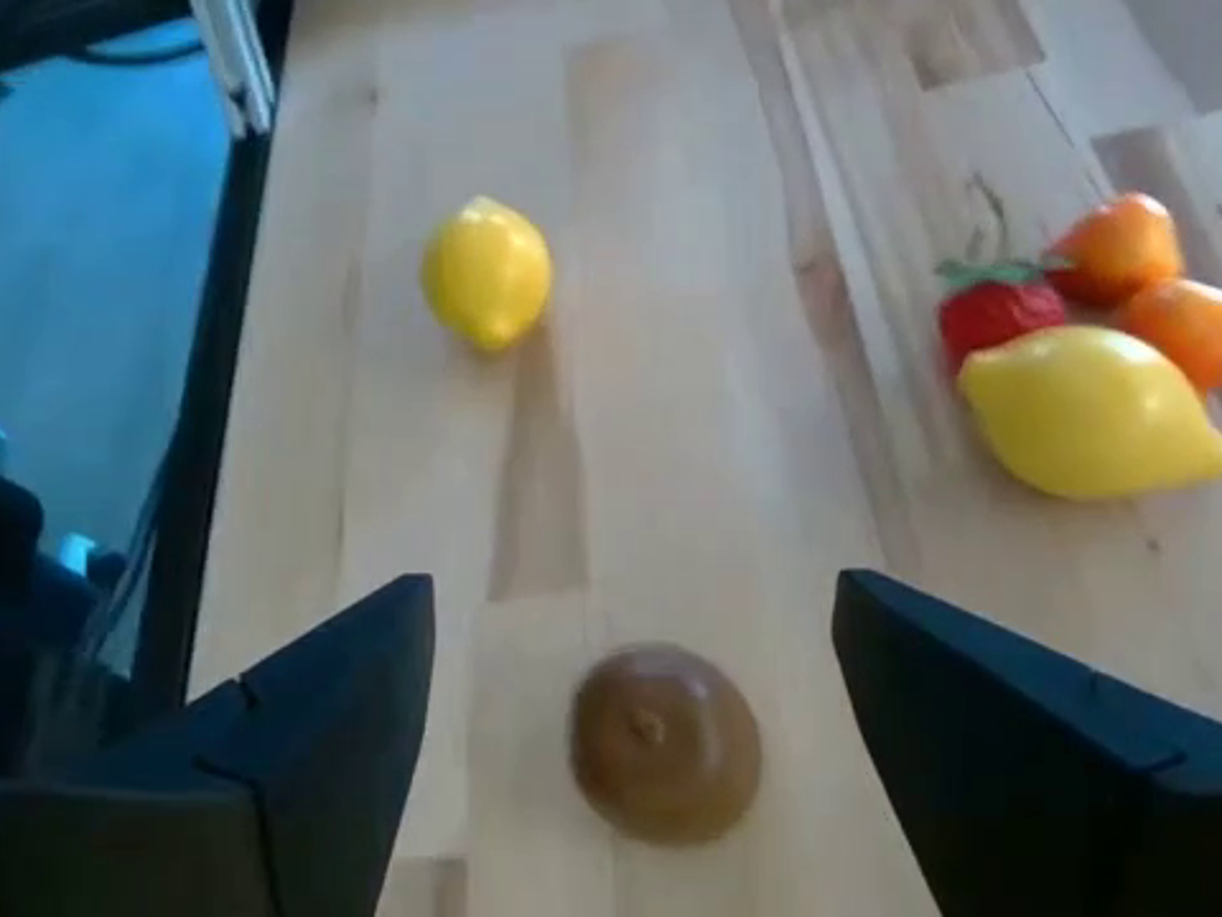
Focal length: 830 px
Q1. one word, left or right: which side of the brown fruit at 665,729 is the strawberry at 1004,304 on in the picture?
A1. right

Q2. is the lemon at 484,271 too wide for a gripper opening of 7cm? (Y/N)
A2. N.

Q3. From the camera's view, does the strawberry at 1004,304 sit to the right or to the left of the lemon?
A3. right

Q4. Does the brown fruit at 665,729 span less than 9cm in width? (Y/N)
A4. Y.

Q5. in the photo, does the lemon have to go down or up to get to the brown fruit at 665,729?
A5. down

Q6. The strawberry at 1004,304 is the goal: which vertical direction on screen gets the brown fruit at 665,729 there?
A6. up

